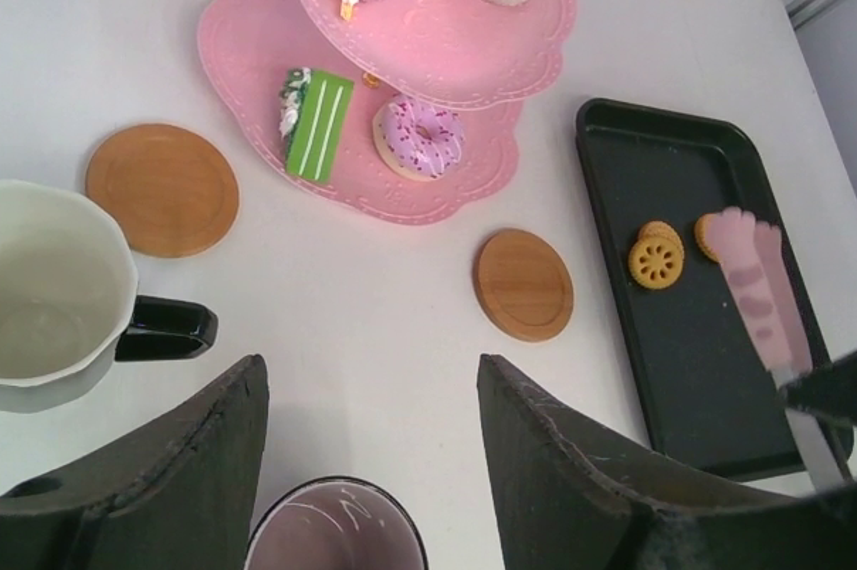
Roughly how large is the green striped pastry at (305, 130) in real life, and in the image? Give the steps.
Real span ≈ 6.9 cm
Opposite edges: (294, 173), (322, 71)
Span in pixels = sqrt((322 - 294)^2 + (173 - 71)^2) = 106 px
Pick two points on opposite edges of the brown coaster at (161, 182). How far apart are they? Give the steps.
Real span ≈ 9.1 cm
Opposite edges: (117, 132), (214, 244)
Span in pixels = sqrt((214 - 117)^2 + (244 - 132)^2) = 148 px
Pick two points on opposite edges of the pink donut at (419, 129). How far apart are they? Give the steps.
Real span ≈ 6.6 cm
Opposite edges: (375, 124), (460, 155)
Span in pixels = sqrt((460 - 375)^2 + (155 - 124)^2) = 90 px
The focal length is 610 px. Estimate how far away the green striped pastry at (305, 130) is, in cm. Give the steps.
Distance from the camera = focal length * real span / span in pixels = 610 * 6.9 / 106 = 39.7 cm
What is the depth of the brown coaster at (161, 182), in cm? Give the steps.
Distance from the camera = focal length * real span / span in pixels = 610 * 9.1 / 148 = 37.5 cm
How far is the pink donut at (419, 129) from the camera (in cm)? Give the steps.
Distance from the camera = focal length * real span / span in pixels = 610 * 6.6 / 90 = 44.7 cm
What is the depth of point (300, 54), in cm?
44.6
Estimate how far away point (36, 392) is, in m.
0.23
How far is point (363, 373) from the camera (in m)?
0.40
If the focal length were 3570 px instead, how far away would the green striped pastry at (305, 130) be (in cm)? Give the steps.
Distance from the camera = focal length * real span / span in pixels = 3570 * 6.9 / 106 = 232.4 cm
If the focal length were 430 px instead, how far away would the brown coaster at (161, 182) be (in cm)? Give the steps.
Distance from the camera = focal length * real span / span in pixels = 430 * 9.1 / 148 = 26.4 cm
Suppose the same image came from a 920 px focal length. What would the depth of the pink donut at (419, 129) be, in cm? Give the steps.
Distance from the camera = focal length * real span / span in pixels = 920 * 6.6 / 90 = 67.5 cm
